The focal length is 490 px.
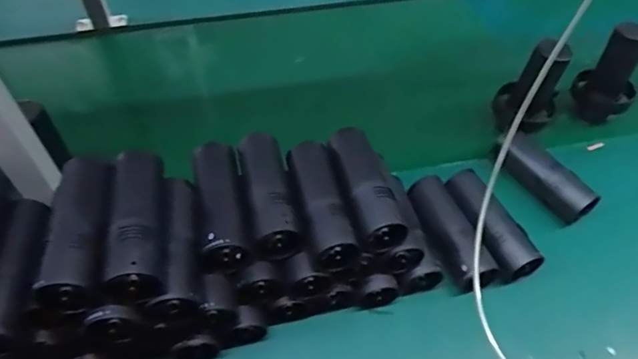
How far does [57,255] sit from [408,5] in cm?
104.7

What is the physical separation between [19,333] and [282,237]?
28.0cm

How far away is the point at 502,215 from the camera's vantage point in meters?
0.643

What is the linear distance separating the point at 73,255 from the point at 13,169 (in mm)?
205

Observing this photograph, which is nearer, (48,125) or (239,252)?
(239,252)

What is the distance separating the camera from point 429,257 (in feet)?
2.013

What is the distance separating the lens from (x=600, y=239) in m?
0.722

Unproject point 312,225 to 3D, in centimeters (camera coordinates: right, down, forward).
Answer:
(-0.7, 5.0, 53.1)

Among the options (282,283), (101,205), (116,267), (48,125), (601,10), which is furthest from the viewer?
(601,10)

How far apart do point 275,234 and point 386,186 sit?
0.471 feet

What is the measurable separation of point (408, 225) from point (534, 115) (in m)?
0.378

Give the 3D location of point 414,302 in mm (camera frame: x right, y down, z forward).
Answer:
(124, 161, 642)

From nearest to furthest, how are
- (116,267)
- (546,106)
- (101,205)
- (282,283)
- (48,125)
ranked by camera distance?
(116,267) < (101,205) < (282,283) < (48,125) < (546,106)

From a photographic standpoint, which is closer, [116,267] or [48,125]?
[116,267]

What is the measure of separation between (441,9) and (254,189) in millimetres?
889

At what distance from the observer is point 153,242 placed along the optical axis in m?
0.492

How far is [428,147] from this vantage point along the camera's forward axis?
1.166 metres

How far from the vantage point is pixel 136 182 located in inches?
21.14

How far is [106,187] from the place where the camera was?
1.682ft

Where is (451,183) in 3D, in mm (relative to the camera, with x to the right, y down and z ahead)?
(195, 5, 727)

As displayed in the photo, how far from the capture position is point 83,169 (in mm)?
538

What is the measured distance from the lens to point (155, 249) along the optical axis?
0.490 metres

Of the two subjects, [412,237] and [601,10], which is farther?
[601,10]
